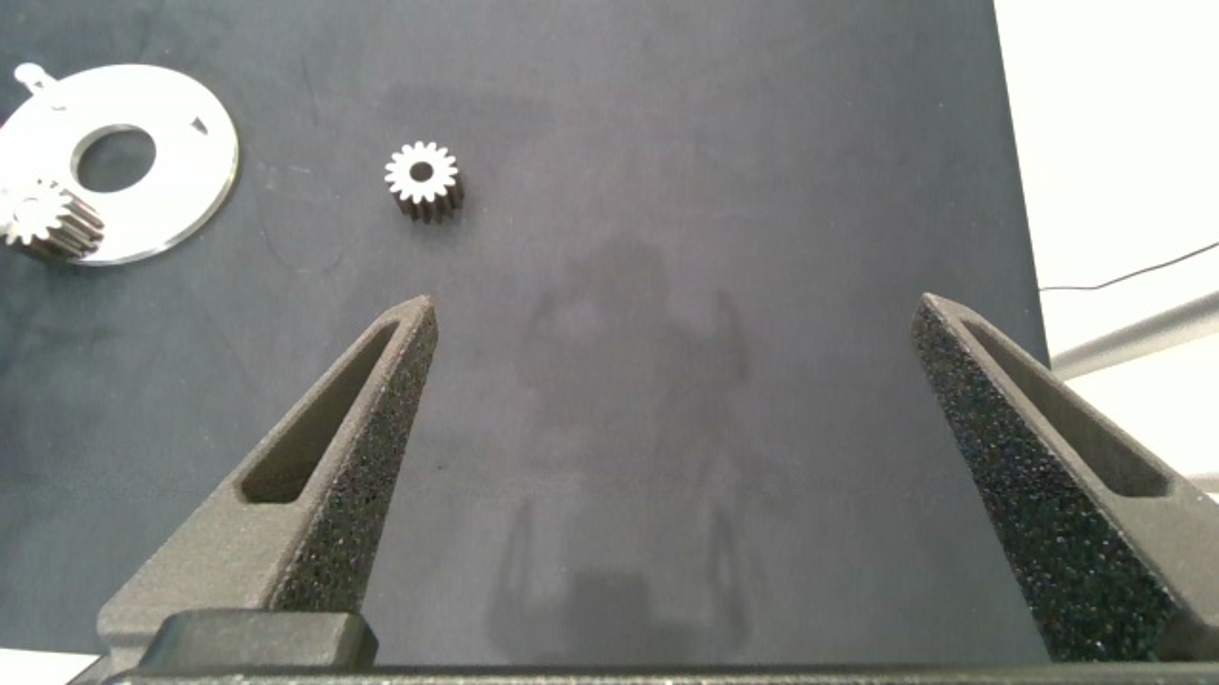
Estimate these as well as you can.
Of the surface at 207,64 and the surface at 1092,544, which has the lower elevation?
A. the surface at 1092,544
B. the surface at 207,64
B
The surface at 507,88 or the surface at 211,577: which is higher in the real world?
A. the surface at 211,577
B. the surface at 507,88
A
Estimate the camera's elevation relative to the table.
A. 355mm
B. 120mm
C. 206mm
A
